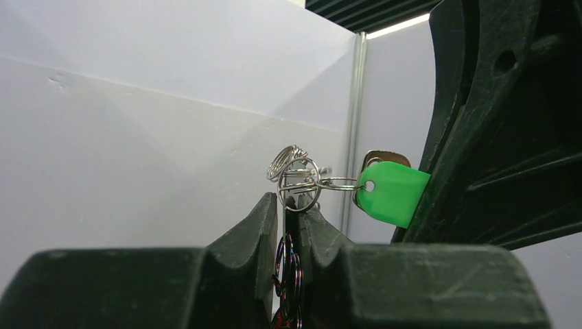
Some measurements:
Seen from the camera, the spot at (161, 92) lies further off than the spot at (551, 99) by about 58cm.
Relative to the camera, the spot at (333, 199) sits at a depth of 103cm.
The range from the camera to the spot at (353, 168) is 105cm.
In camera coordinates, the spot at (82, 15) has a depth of 59cm.
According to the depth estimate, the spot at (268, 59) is 84cm from the camera.
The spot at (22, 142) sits 54cm from the camera.
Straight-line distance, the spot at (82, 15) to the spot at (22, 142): 27cm.
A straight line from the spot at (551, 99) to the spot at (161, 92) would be 71cm long.
